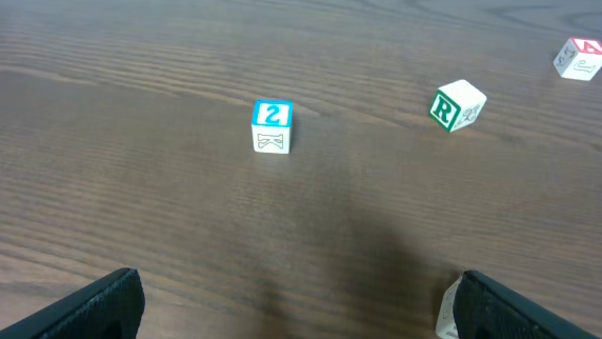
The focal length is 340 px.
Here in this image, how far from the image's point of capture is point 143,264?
21.6 cm

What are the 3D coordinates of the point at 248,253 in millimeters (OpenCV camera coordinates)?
(-34, 55, 225)

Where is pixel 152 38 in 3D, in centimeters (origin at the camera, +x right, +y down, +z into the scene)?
(-16.7, -14.7, 37.7)

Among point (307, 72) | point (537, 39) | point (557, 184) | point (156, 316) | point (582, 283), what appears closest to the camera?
point (156, 316)

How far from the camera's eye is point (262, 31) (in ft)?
1.298

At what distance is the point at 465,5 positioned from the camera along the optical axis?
1.497 feet

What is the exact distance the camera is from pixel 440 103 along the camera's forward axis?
0.986 feet

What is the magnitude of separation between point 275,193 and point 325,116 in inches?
3.74

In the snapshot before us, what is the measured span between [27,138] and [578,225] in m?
0.435

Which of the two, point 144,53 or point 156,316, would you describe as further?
point 144,53

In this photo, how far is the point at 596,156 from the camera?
0.293 m

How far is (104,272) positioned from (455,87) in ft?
0.983

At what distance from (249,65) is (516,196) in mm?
268

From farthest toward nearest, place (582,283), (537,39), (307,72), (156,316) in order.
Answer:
(537,39), (307,72), (582,283), (156,316)

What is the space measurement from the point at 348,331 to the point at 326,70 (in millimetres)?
251

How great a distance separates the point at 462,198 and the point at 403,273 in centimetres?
8.2

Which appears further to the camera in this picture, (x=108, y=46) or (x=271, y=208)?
(x=108, y=46)

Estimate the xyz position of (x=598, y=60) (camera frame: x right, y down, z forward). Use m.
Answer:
(0.297, -0.109, 0.341)

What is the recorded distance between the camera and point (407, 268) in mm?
223

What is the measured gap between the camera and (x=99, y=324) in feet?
0.249

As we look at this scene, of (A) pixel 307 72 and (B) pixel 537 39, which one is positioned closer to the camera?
(A) pixel 307 72

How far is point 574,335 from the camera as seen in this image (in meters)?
0.062

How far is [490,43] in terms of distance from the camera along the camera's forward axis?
39.8 cm
